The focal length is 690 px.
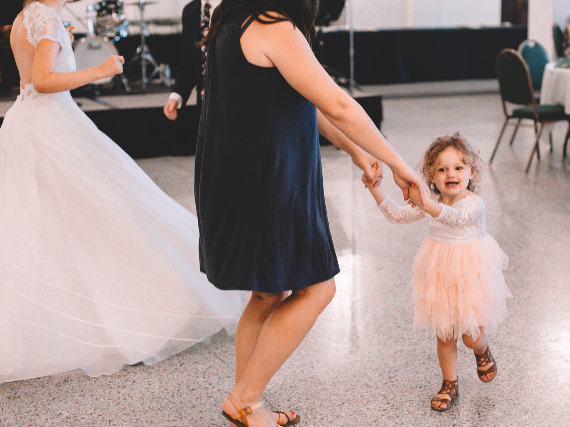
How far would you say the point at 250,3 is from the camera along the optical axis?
160 cm

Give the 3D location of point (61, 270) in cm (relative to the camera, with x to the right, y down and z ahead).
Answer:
(-77, 20, 241)

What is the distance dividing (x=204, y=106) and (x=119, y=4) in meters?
7.38

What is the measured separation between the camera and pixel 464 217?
193 cm

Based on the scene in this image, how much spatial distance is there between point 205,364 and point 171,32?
28.9ft

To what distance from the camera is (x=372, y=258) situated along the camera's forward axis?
11.7 ft

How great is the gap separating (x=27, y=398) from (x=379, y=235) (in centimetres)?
225

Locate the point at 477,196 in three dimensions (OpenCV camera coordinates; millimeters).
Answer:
(573, -49, 2027)

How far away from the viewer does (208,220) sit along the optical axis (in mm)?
1759

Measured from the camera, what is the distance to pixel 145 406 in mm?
2194

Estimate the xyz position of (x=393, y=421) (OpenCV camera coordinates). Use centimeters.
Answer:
(33, 63, 206)

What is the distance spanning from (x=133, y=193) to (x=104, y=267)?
0.31 m

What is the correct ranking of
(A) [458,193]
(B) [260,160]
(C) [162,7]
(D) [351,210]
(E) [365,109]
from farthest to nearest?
(C) [162,7] → (E) [365,109] → (D) [351,210] → (A) [458,193] → (B) [260,160]

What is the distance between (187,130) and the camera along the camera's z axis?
6.42m

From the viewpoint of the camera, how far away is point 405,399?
7.17 feet

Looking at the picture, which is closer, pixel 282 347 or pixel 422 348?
pixel 282 347

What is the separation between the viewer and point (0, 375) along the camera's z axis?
7.55 feet

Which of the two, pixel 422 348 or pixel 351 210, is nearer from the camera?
pixel 422 348

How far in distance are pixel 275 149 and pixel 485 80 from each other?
11245 mm

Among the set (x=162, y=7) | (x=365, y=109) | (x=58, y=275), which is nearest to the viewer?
(x=58, y=275)

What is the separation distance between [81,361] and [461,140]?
1458 millimetres

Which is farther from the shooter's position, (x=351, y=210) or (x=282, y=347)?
(x=351, y=210)

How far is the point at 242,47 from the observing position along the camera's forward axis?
62.7 inches
